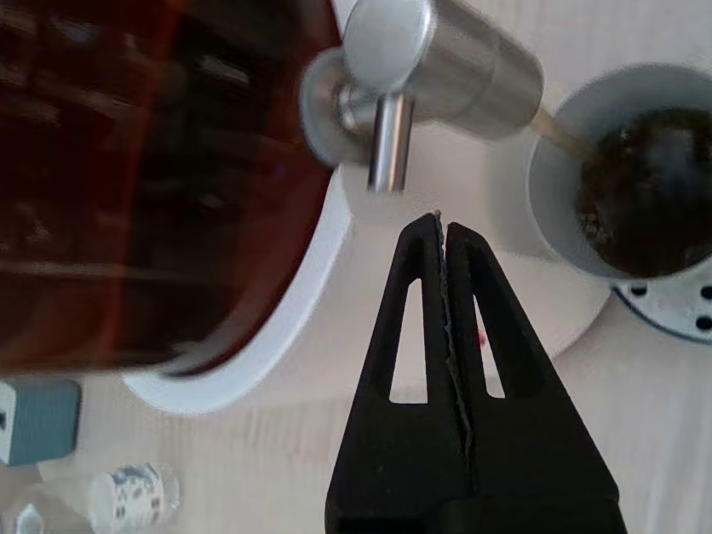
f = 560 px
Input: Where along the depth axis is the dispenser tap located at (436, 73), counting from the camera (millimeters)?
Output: 128 mm
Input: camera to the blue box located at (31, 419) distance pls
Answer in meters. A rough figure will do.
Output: 0.85 m
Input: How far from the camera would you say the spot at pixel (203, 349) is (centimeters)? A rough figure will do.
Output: 20 cm
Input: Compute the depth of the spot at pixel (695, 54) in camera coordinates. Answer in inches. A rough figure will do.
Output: 12 in
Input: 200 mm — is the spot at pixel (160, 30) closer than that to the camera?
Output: yep
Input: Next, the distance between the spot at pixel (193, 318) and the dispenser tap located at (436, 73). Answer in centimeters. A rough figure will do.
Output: 11 cm
